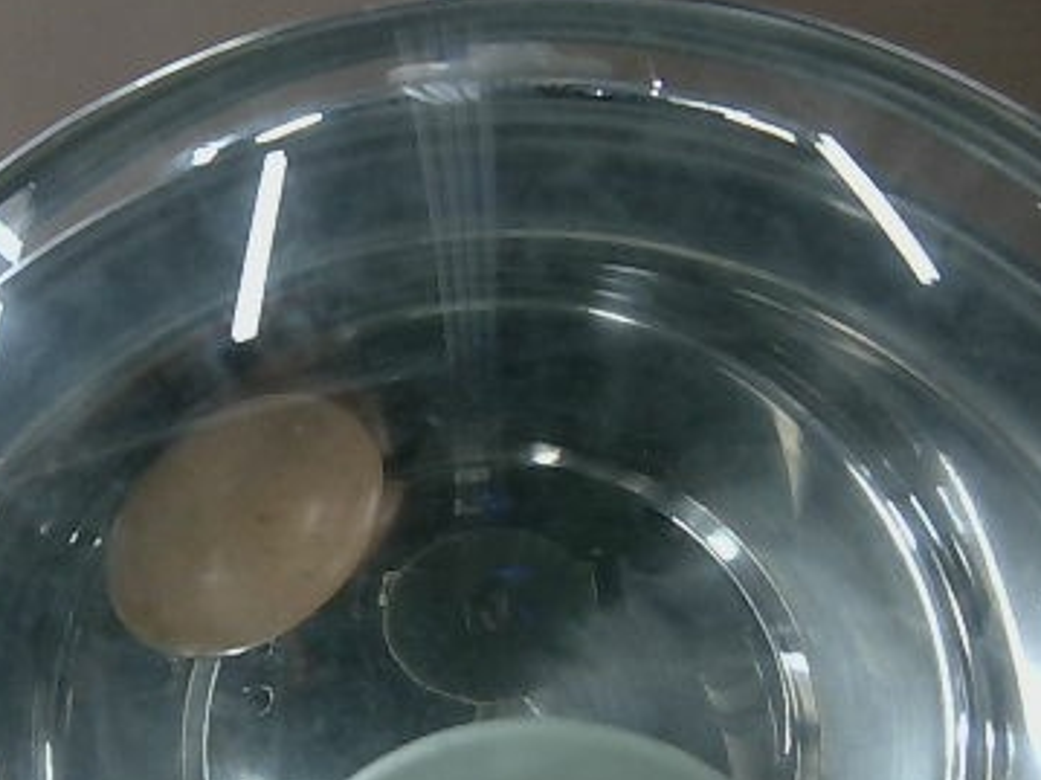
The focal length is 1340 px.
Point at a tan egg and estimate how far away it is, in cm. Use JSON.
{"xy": [247, 523], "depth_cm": 24.6}
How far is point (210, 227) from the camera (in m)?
0.210
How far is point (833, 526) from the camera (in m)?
0.257
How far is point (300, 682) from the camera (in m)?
0.281
